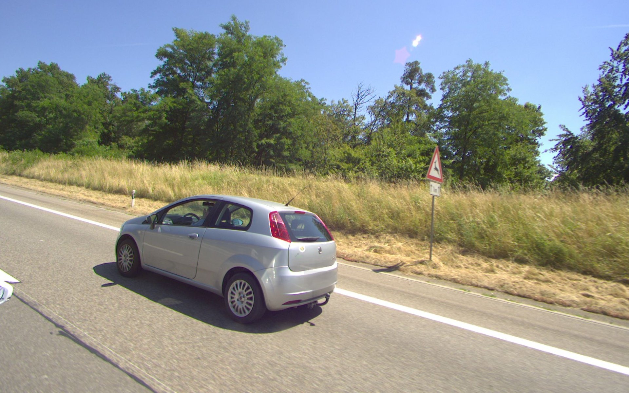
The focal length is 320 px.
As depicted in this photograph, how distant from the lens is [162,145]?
36.1 m

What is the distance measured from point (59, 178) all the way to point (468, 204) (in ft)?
99.3

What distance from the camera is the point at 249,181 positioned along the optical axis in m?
17.1

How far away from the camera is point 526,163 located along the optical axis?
1364 inches

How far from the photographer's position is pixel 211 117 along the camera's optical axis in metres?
35.0

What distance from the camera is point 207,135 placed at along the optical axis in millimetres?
32730

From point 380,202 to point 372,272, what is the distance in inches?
199

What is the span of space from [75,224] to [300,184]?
899 centimetres

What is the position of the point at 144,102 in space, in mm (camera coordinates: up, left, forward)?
(10586, 18376, 34586)

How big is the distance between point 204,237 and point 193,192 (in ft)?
47.1

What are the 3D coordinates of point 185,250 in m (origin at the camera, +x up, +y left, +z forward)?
(-0.59, 1.77, 4.39)

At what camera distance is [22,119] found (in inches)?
2313

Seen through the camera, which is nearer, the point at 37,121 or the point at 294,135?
the point at 294,135

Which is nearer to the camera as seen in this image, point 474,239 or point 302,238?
point 302,238

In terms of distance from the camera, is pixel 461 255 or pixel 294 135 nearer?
pixel 461 255

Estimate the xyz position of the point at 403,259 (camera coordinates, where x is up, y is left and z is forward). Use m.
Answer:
(-1.57, -2.66, 9.78)

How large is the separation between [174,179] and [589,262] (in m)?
19.8

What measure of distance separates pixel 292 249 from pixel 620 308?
25.5ft

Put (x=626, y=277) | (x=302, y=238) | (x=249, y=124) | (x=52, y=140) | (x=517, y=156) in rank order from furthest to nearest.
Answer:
(x=52, y=140) → (x=517, y=156) → (x=249, y=124) → (x=626, y=277) → (x=302, y=238)

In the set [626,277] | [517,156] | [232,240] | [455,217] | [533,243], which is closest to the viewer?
[232,240]

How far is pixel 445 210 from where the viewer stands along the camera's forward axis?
11.4 metres

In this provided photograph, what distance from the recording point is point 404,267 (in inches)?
363

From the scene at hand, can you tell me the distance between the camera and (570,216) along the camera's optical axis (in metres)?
9.86
